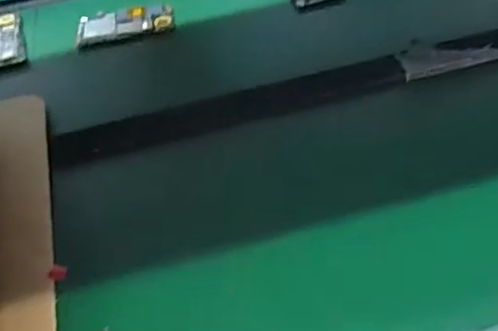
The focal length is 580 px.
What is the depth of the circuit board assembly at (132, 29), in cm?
75.4
